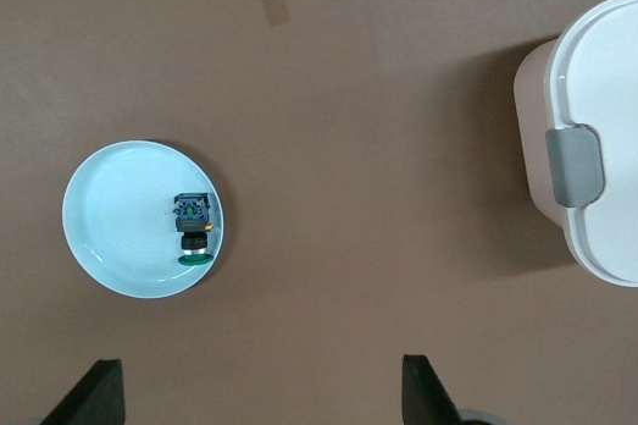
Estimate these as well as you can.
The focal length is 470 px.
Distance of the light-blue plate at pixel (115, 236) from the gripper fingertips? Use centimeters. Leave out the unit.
43.8
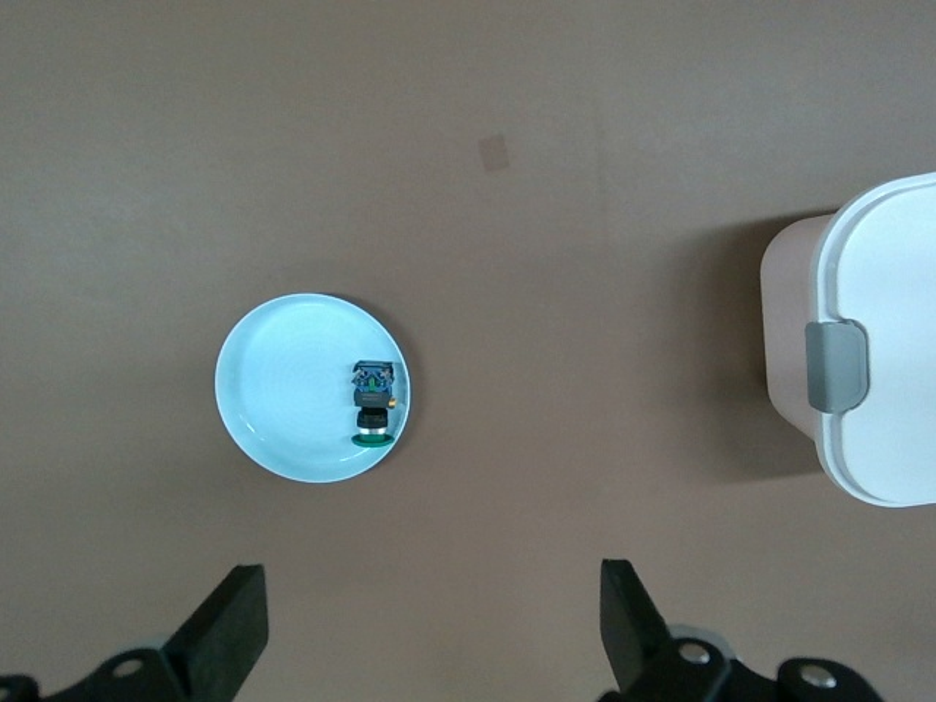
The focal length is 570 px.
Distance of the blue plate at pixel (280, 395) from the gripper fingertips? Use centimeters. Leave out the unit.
42.6
